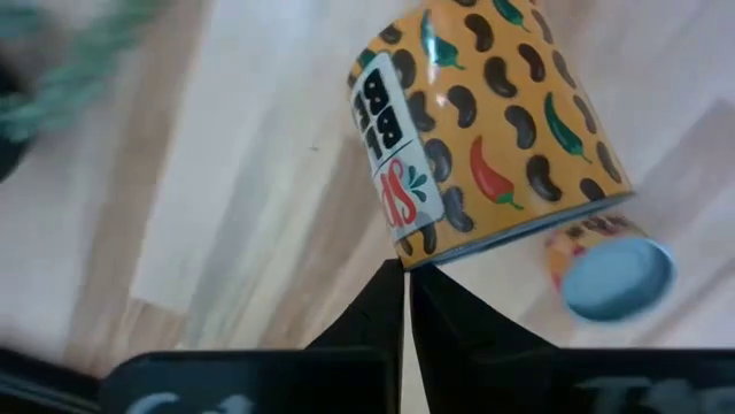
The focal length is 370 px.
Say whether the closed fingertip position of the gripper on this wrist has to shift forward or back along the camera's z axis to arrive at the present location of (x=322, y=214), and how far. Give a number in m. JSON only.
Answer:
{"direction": "forward", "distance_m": 0.132}

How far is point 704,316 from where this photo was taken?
0.27m

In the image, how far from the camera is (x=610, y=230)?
0.21 meters

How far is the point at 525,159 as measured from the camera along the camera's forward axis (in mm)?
83

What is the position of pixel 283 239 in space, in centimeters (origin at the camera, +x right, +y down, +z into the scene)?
(-5.9, 1.9, 25.1)

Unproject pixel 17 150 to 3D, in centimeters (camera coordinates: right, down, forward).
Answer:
(-19.7, -3.4, 20.6)

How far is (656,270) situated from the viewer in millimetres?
220

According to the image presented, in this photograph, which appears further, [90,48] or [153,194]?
[153,194]

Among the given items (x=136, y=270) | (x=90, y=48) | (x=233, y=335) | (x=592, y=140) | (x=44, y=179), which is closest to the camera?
(x=592, y=140)

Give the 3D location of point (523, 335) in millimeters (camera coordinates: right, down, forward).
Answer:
(26, 21, 63)

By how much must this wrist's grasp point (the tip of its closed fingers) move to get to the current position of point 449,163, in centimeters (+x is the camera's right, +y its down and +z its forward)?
(0.8, -3.0, -2.2)

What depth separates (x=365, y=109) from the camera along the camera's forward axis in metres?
0.10

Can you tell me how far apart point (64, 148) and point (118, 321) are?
139 mm

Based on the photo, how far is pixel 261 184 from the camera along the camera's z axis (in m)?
0.23

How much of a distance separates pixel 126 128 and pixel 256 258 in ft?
0.37

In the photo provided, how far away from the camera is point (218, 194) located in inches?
9.38

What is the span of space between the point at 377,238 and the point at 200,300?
0.14 metres

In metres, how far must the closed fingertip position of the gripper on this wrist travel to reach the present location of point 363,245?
0.14

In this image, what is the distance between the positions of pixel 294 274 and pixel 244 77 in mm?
133

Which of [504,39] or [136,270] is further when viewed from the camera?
[136,270]

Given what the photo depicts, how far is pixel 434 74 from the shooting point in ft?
0.29

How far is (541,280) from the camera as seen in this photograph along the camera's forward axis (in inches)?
10.12

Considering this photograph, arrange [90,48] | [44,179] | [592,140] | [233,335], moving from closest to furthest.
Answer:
1. [592,140]
2. [90,48]
3. [44,179]
4. [233,335]

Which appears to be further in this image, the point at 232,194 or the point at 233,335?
the point at 233,335

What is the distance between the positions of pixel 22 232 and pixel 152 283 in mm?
91

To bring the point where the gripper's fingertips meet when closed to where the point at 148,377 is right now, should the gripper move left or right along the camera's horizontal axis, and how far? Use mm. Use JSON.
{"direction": "left", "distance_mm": 32}

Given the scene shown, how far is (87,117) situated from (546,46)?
9.75 inches
